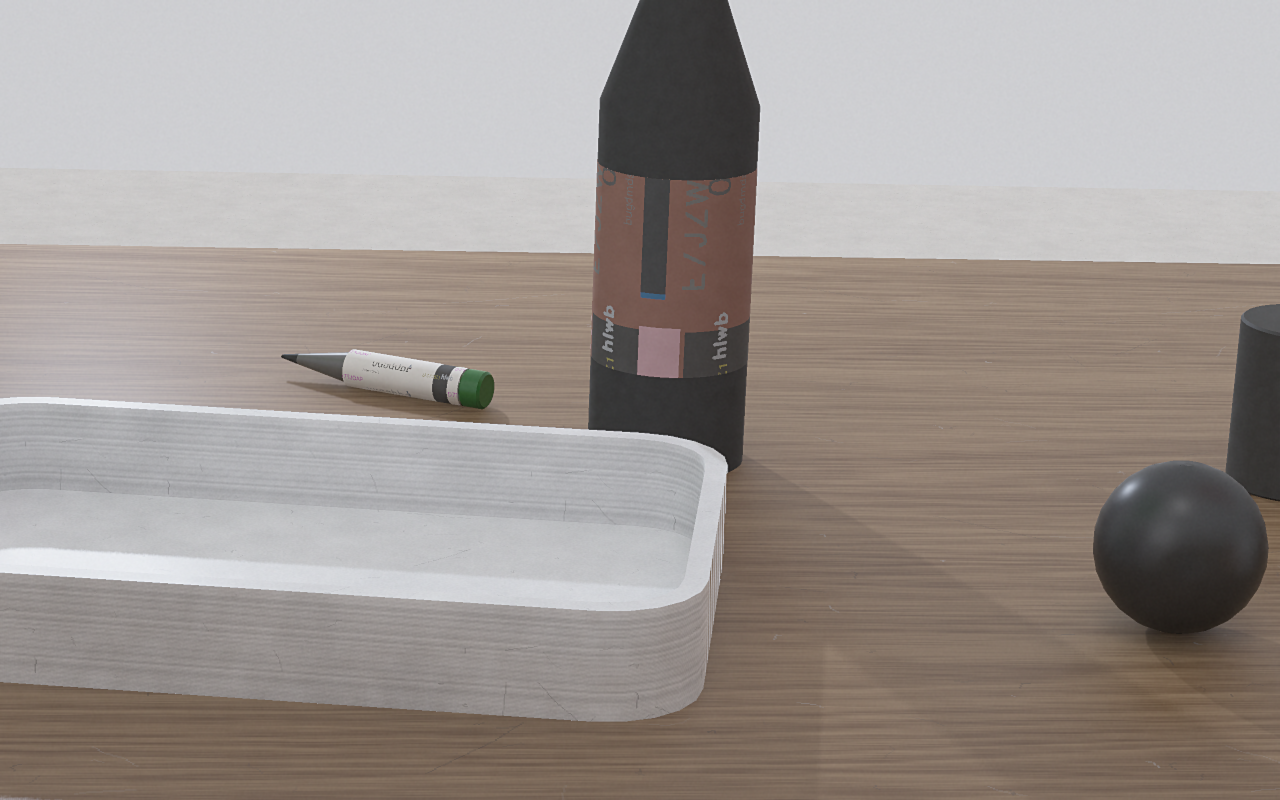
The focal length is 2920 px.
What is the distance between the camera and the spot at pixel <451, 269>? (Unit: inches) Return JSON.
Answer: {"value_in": 54.9}
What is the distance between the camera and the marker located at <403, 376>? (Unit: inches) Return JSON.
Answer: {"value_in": 46.4}
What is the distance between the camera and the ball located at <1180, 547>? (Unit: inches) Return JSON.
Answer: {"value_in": 36.6}
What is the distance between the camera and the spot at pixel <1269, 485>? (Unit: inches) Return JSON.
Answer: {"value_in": 43.3}
